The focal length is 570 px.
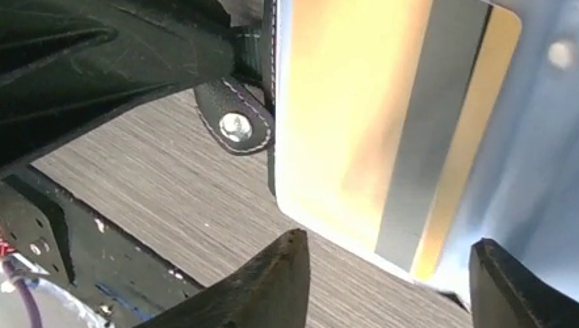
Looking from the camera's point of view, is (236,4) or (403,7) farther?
(236,4)

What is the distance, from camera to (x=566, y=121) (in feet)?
0.37

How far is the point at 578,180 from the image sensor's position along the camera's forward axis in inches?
4.58

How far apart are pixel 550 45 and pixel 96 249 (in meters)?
0.30

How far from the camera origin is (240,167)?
213mm

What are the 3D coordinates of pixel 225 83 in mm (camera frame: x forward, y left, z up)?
(182, 19, 25)

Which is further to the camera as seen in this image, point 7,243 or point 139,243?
point 7,243

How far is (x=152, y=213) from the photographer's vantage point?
27.8 cm

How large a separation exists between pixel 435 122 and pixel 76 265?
298 millimetres

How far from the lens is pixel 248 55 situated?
176 mm

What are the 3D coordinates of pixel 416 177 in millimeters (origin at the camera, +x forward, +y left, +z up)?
(145, -33, -4)

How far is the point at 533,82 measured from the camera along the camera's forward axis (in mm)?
112

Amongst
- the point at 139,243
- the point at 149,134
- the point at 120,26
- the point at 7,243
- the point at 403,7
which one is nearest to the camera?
the point at 403,7

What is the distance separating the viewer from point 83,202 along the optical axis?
33.0 centimetres

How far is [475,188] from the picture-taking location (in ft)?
0.44

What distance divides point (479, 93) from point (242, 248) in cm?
14.5

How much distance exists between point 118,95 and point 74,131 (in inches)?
0.56

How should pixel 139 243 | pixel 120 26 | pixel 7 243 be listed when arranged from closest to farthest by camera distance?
pixel 120 26
pixel 139 243
pixel 7 243

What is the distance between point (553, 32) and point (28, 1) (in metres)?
0.11

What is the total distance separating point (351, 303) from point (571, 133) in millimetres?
122

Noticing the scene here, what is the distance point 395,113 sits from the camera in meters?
0.14

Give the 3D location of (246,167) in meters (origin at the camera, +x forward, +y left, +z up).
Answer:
(0.211, 0.014, -0.001)

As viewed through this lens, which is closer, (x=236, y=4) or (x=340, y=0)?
(x=340, y=0)
